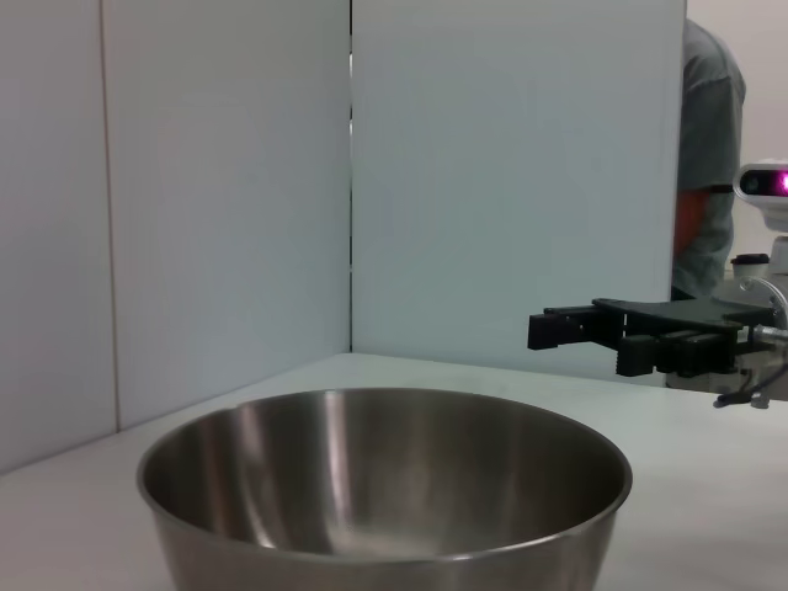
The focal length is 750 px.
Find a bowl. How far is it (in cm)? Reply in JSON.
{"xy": [381, 494], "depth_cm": 43.5}
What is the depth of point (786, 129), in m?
2.086
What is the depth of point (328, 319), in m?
0.968
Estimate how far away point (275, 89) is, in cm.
84.4
